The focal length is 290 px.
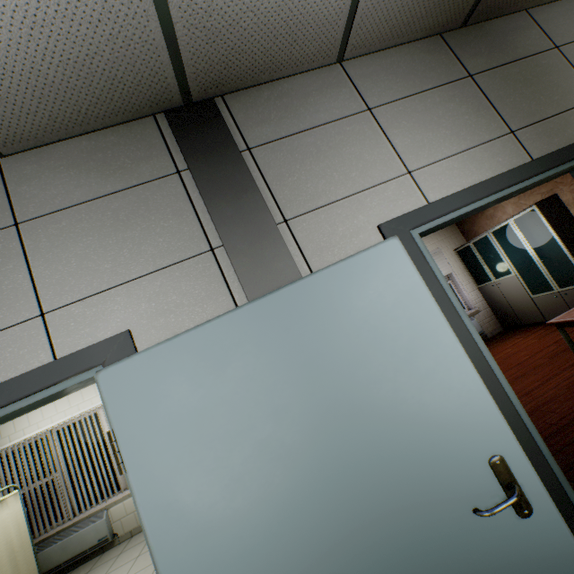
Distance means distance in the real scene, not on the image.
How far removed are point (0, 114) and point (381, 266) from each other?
72.9 inches

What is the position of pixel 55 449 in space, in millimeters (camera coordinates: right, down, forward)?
(-4348, 3053, 5383)

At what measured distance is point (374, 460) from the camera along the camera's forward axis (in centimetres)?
113

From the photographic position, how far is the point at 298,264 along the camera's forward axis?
1.49 m

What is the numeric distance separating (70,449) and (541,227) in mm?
9734

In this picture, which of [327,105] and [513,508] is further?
[327,105]

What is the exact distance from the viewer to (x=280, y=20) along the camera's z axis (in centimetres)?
145

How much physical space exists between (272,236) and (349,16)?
1328 mm

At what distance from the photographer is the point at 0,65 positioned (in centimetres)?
114

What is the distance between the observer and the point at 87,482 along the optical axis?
17.2 ft

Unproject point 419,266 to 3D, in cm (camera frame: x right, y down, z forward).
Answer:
(70, -11, 153)

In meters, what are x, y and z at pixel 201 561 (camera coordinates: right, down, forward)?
(-0.31, 1.00, 1.04)

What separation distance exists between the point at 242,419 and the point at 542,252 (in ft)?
21.3

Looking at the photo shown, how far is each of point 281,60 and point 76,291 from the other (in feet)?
5.45

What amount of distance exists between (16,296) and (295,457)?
1.44 metres

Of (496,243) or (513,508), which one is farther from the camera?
(496,243)

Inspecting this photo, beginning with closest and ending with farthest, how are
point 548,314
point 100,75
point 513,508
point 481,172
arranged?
point 513,508 < point 100,75 < point 481,172 < point 548,314

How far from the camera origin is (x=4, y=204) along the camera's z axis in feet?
4.67

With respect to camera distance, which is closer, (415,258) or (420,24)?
(415,258)

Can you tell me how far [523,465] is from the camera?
1.13 metres

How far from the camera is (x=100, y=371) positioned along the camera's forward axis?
3.88 ft

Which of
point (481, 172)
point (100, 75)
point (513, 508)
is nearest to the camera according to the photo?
point (513, 508)

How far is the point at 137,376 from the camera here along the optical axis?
1182 mm
